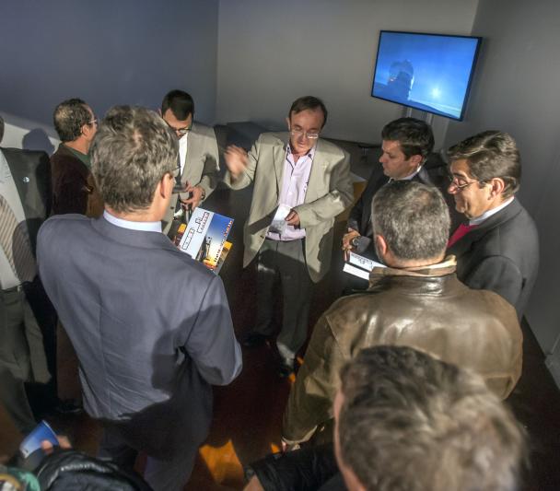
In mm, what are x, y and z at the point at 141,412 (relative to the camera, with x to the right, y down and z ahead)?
(-455, 547, 1219)

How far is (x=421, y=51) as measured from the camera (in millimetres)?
6035

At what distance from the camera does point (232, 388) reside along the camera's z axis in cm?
236

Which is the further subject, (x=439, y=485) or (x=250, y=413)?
(x=250, y=413)

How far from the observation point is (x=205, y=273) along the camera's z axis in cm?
102

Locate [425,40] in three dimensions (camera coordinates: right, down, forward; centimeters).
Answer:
(233, -330, 596)

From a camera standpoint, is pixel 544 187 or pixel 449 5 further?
pixel 449 5

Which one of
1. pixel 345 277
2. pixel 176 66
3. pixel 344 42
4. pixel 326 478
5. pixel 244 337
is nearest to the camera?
pixel 326 478

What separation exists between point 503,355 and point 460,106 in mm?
5168

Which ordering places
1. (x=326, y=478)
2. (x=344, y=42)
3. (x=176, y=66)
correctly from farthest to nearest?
1. (x=344, y=42)
2. (x=176, y=66)
3. (x=326, y=478)

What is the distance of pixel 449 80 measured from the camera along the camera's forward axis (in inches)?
217

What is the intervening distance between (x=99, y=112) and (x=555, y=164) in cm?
440

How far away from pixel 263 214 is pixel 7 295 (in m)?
1.33

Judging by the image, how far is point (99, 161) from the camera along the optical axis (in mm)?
969

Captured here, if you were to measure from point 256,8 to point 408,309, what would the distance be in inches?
305

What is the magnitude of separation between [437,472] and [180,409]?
3.23 feet

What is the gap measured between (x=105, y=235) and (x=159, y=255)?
0.53 ft

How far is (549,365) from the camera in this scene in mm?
2686

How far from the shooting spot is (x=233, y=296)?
3186 millimetres

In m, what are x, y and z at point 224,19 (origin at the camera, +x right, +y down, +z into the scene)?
(-1.09, -4.41, 7.26)

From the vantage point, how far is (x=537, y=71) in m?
3.55

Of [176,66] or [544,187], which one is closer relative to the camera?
[544,187]

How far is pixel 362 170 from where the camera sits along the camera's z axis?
21.2 feet
